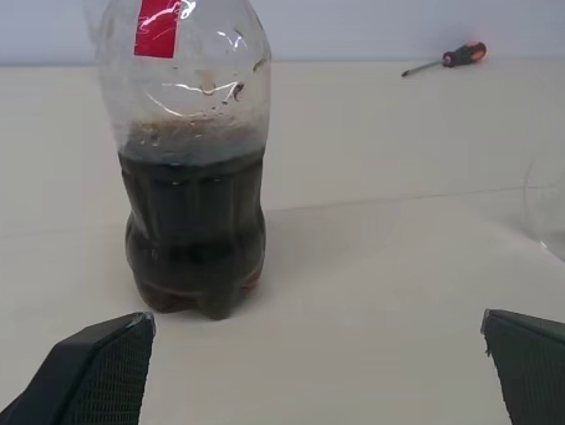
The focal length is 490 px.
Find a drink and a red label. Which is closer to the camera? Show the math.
Drink: at (197, 222), depth ≈ 19.4 cm
Red label: at (158, 20), depth ≈ 17.2 cm
Compare the depths: 17.2 < 19.4
Closer to the camera: red label
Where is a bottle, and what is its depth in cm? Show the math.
Location: (183, 49)
Edges: (118, 149), (264, 149)
Size in pixels = 264 - 118 = 146 px
Real size ≈ 5.6 cm
Depth = focal length * real size / size in pixels = 490 * 5.6 / 146 = 18.8 cm
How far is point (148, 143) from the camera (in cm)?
17.6
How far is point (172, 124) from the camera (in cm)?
17.6
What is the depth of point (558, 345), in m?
0.077
